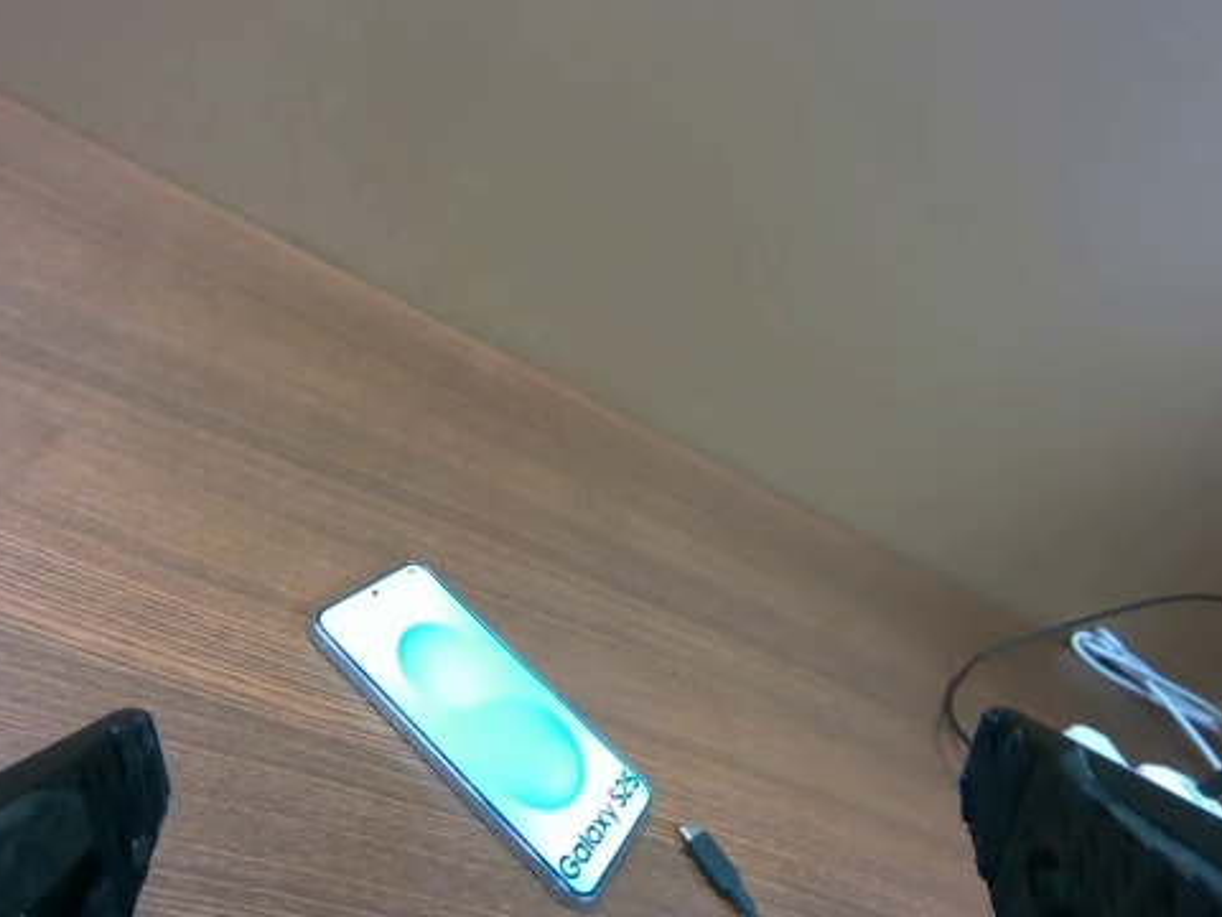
[request] How much does the phone at [538, 775] measure along its longest side?
a. 8.3 cm
b. 4.9 cm
c. 14.3 cm
[reply] c. 14.3 cm
[request] Need depth of the phone at [538, 775] from the camera.
a. 132.7 cm
b. 31.3 cm
c. 64.5 cm
d. 15.2 cm
[reply] b. 31.3 cm
